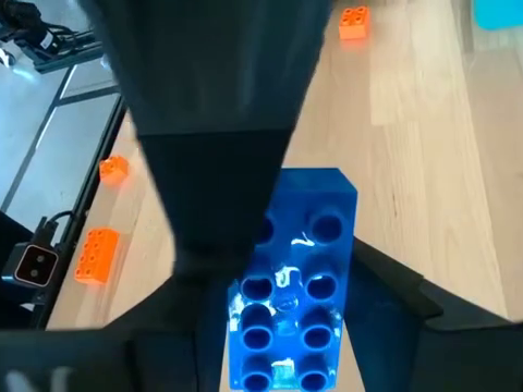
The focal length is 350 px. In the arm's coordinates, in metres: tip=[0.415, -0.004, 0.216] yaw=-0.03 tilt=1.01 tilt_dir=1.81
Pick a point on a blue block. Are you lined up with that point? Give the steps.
Blue block: at (291, 289)
Going straight down, the gripper lands at: (283, 254)
Gap right in the image ≈ 0.004 m
Gap up in the image ≈ -0.015 m
Image right, in the arm's axes = (cos(yaw), sin(yaw)) = (cos(-0.03), sin(-0.03)) = (1.000, -0.030)
Image up, in the arm's axes = (-sin(yaw), cos(yaw)) = (0.030, 1.000)
Move = gap right * image right + gap up * image up = 0.004 * (1.000, -0.030) + (-0.015) * (0.030, 1.000) = (0.004, -0.015) m
New position = tip + move = (0.415, -0.004) + (0.004, -0.015) = (0.419, -0.019) m
Length of the move = sqrt(0.004^2 + (-0.015)^2) = 0.016 m
Lined up (within 0.02 m)? 0.016 < 0.02, so yes
